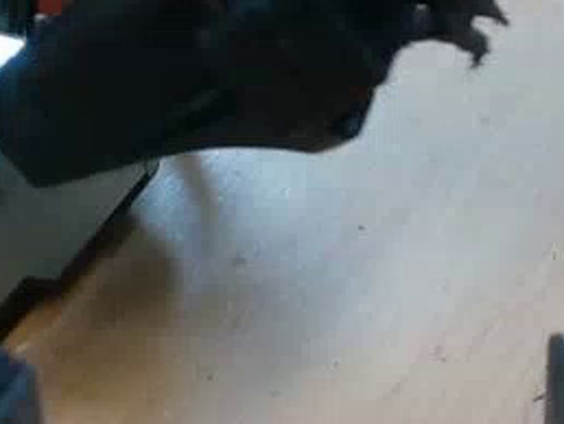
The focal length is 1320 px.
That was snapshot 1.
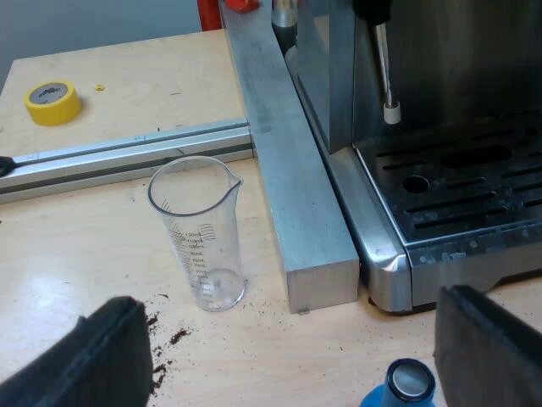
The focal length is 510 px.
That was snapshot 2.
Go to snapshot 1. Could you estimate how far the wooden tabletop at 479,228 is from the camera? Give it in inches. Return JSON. {"estimate_in": 16.9}
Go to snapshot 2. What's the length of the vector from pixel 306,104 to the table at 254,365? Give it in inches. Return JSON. {"estimate_in": 9.7}
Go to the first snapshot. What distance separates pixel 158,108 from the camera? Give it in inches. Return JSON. {"estimate_in": 10.2}
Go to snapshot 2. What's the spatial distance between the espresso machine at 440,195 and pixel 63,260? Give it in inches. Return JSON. {"estimate_in": 12.1}
